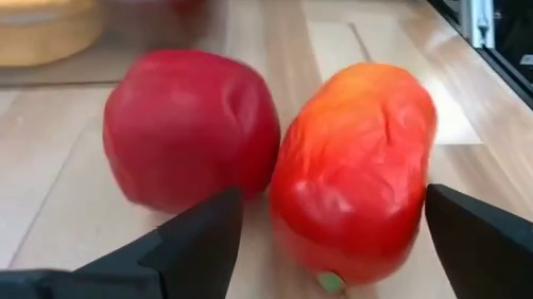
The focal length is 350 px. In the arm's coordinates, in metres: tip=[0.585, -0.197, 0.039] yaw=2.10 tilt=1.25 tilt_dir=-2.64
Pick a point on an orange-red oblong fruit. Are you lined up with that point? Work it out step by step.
Orange-red oblong fruit: at (354, 175)
Spot straight below the gripper: (339, 199)
Error right in the picture ≈ 0.003 m
Error up in the picture ≈ 0.001 m
Picture right, in the arm's axes = (cos(yaw), sin(yaw)) = (cos(2.10), sin(2.10)) = (-0.505, 0.863)
Picture up, in the arm's axes = (-sin(yaw), cos(yaw)) = (-0.863, -0.505)
Move = error right × picture right + error up × picture up = 0.003 × (-0.505, 0.863) + 0.001 × (-0.863, -0.505) = (-0.002, 0.002) m
New position = tip + move = (0.585, -0.197) + (-0.002, 0.002) = (0.583, -0.195) m
Length of the move = √((-0.002)² + 0.002²) = 0.003 m
Lined up (within 0.02 m)? 0.003 < 0.02, so yes
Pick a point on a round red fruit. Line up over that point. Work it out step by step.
Round red fruit: at (190, 127)
Spot straight below the gripper: (339, 199)
Error right in the picture ≈ -0.050 m
Error up in the picture ≈ 0.018 m
Picture right, in the arm's axes = (cos(yaw), sin(yaw)) = (cos(2.10), sin(2.10)) = (-0.505, 0.863)
Picture up, in the arm's axes = (-sin(yaw), cos(yaw)) = (-0.863, -0.505)
Move = error right × picture right + error up × picture up = -0.050 × (-0.505, 0.863) + 0.018 × (-0.863, -0.505) = (0.010, -0.052) m
New position = tip + move = (0.585, -0.197) + (0.010, -0.052) = (0.595, -0.249) m
Length of the move = √(0.010² + (-0.052)²) = 0.053 m
Lined up before moving (within 0.02 m)? 0.053 ≥ 0.02, so no
